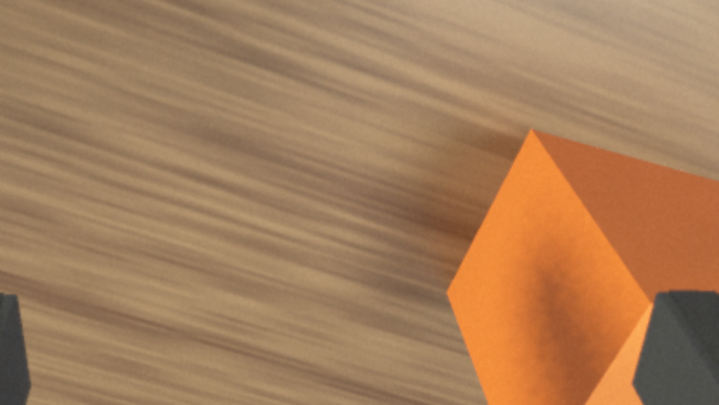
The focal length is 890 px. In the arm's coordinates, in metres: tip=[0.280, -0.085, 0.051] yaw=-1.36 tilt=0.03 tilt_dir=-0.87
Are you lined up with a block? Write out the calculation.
Block: at (588, 310)
Where the gripper would land: (278, 38)
Gap right in the picture ~ 0.048 m
Gap up in the picture ~ -0.031 m
Picture right, in the arm's axes = (cos(yaw), sin(yaw)) = (cos(-1.36), sin(-1.36)) = (0.209, -0.978)
Picture up, in the arm's axes = (-sin(yaw), cos(yaw)) = (0.978, 0.209)
Move = gap right * picture right + gap up * picture up = 0.048 * (0.209, -0.978) + (-0.031) * (0.978, 0.209) = (-0.020, -0.053) m
Target = tip + move = (0.280, -0.085) + (-0.020, -0.053) = (0.260, -0.138) m
Length of the move = sqrt((-0.020)**2 + (-0.053)**2) = 0.057 m
Lined up (within 0.02 m)? 0.057 >= 0.02, so no
